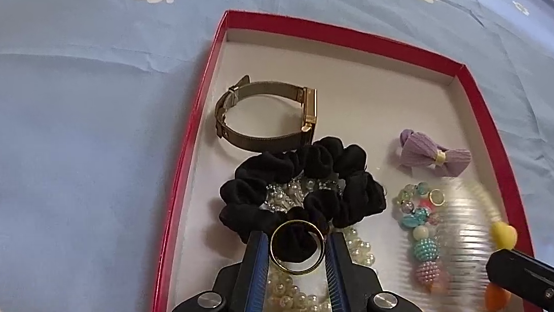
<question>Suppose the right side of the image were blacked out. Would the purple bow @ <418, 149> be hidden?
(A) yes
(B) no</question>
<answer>A</answer>
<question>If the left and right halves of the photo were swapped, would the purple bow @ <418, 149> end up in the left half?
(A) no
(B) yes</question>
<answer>B</answer>
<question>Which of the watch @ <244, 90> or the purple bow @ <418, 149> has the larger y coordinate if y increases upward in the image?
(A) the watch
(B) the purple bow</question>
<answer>A</answer>
